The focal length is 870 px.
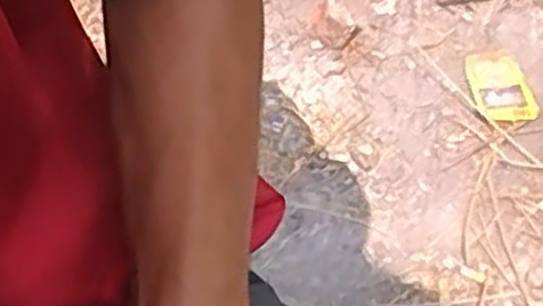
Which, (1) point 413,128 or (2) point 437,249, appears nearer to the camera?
(2) point 437,249

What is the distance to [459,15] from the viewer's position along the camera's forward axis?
107.1cm

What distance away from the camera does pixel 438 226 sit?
0.908 meters

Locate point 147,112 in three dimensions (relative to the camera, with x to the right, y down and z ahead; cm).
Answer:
(-5.4, -1.8, 38.1)

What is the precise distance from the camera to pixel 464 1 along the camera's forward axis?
1081 millimetres

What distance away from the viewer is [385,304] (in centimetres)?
86.0

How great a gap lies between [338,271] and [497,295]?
0.163 m

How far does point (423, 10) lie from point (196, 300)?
81.4 centimetres

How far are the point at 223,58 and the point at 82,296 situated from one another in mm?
127

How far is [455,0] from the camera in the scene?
3.559 ft

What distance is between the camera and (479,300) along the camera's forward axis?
2.850ft

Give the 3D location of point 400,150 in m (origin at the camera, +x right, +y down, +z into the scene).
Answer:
(0.145, -0.003, 0.964)

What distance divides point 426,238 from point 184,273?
23.78 inches

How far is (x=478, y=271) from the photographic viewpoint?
34.80 inches

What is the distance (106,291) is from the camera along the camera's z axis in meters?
0.415

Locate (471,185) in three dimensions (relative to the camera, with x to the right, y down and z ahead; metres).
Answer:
(0.219, 0.035, 0.942)

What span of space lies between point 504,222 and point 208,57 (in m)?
0.609

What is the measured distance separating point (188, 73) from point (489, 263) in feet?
1.952

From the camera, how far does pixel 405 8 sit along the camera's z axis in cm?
107.3
